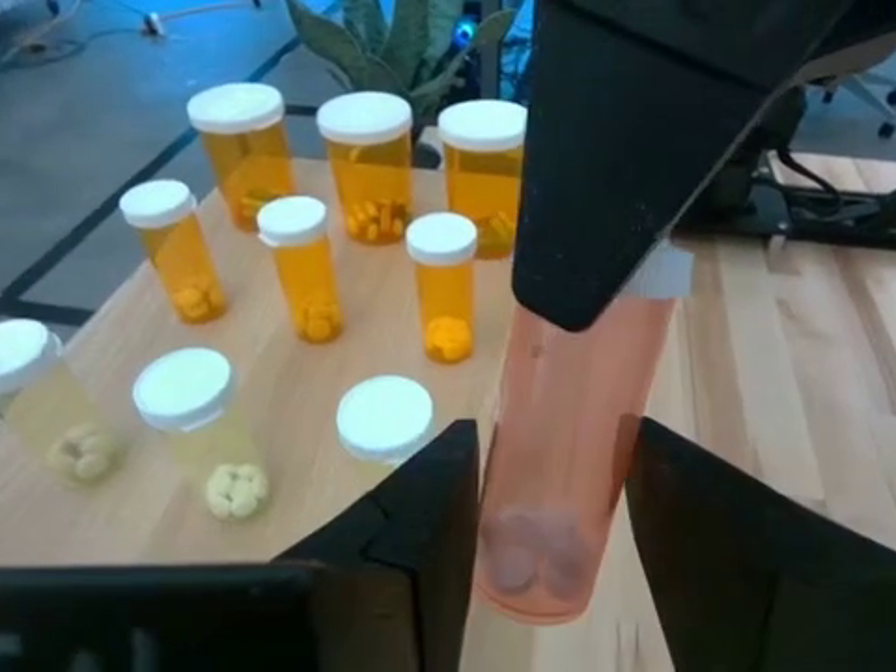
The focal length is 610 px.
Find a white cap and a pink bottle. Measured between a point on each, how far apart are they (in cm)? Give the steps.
White cap: at (0, 357), depth ≈ 17.9 cm
Pink bottle: at (577, 376), depth ≈ 8.8 cm
Gap in the image plane ≈ 16.0 cm
Depth gap = 17.9 − 8.8 = 9.1 cm
Total distance = √(gap in the image plane² + depth gap²) = √(16.0² + 9.1²) = 18.4 cm
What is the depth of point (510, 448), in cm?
9.2
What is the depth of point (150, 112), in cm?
269.3
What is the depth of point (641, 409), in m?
0.095
